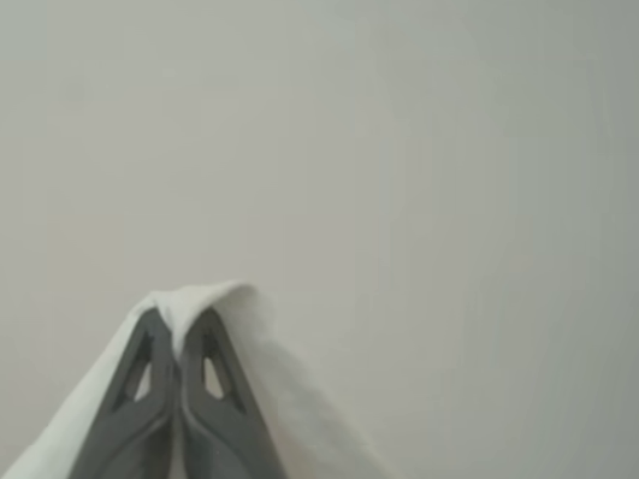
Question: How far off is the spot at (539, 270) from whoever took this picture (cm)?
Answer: 40.9

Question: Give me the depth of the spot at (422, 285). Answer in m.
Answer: 0.409

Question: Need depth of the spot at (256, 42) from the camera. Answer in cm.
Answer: 39.4

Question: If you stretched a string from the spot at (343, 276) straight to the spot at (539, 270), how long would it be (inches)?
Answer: 4.8

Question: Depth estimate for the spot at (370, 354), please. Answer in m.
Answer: 0.412

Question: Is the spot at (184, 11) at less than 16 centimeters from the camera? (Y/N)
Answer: N

